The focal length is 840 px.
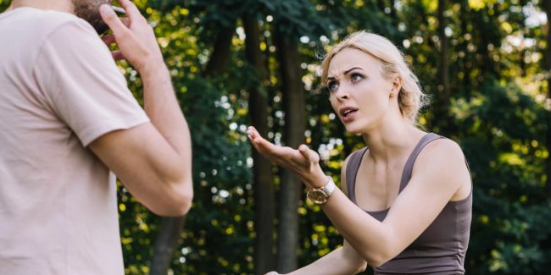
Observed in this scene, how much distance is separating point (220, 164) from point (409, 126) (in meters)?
8.16

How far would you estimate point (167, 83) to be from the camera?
1.77 meters

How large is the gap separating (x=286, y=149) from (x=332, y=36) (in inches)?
368

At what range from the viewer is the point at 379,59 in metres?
3.23

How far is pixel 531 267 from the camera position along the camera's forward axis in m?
13.1

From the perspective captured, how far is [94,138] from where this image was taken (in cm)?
160

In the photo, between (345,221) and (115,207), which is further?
(345,221)

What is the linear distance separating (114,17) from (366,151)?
1.76 m

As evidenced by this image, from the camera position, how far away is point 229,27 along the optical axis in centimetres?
1141

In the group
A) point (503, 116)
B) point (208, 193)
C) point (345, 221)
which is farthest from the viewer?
point (208, 193)

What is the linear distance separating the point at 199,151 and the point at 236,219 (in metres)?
6.42

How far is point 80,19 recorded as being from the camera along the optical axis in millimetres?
1720

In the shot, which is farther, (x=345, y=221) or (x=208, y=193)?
(x=208, y=193)

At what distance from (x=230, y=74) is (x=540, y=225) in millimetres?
5361

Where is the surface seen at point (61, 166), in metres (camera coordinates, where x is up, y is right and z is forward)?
(-0.06, -0.42, 1.65)

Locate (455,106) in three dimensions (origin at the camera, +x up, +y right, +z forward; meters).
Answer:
(0.52, 2.96, 13.89)

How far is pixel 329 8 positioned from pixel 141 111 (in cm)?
1102

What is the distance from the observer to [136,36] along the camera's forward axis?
182 cm

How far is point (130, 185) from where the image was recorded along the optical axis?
5.45 ft

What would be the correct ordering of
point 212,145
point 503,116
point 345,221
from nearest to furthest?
1. point 345,221
2. point 212,145
3. point 503,116

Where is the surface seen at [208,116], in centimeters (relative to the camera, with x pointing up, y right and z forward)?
(29, -93, 1158)

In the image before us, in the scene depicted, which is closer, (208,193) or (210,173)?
(210,173)

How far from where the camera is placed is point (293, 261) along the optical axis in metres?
12.9
